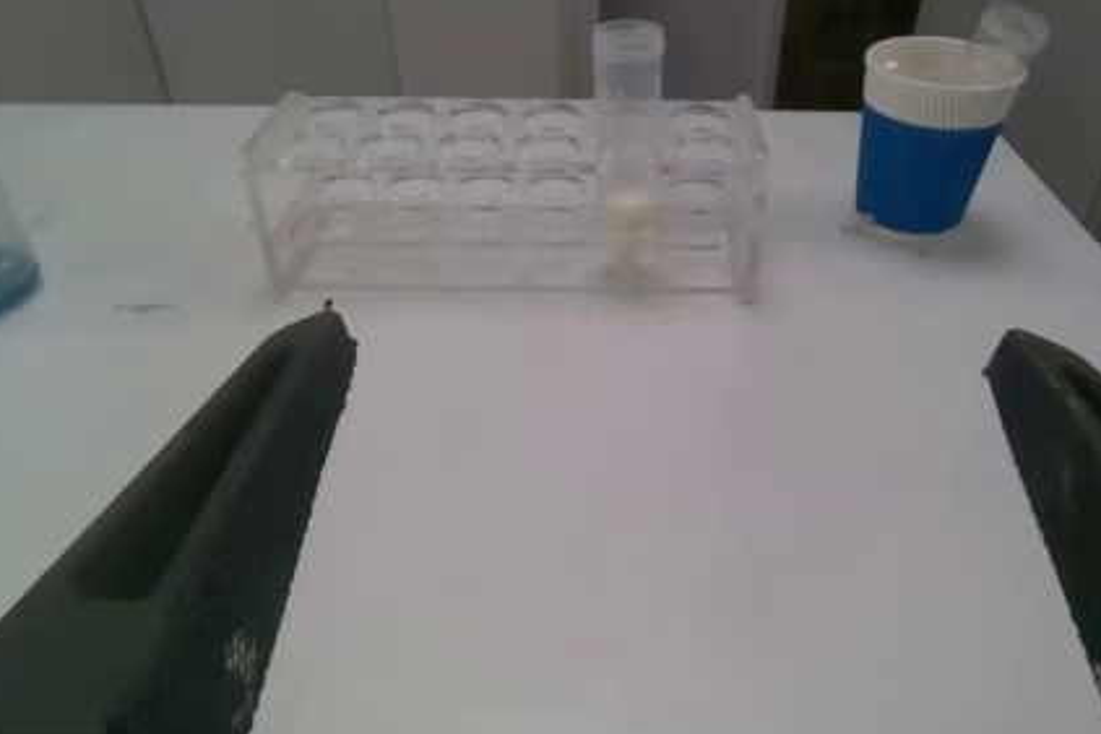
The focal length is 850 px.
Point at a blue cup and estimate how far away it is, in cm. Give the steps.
Position in the image: (946, 81)
Edges: (931, 235), (948, 40)
Apparent size = √((948 − 931)² + (235 − 40)²) = 196 px
Real size ≈ 10.2 cm
Distance from the camera = focal length × real size / apparent size = 850 × 10.2 / 196 = 44.2 cm
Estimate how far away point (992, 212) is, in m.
0.489
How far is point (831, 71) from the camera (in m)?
2.562
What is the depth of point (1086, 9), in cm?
138.5
